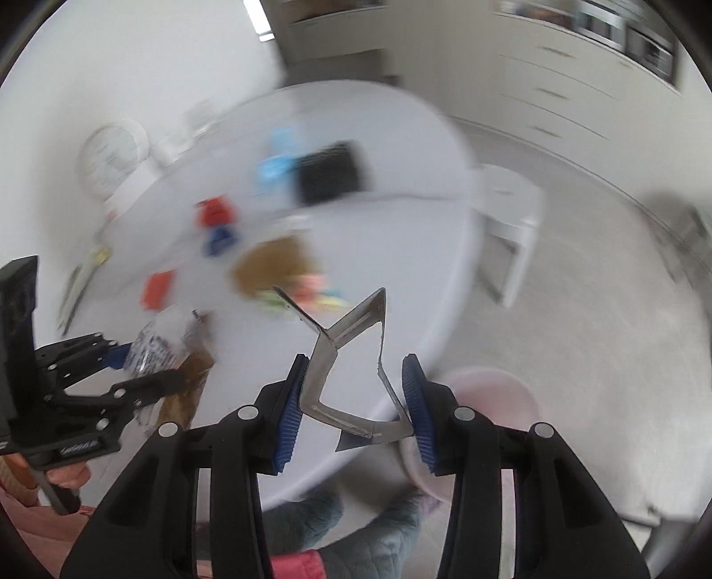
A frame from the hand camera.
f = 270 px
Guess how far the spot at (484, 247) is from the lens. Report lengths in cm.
113.9cm

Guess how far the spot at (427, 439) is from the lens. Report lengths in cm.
7.2cm

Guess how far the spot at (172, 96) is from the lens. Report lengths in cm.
59.3cm

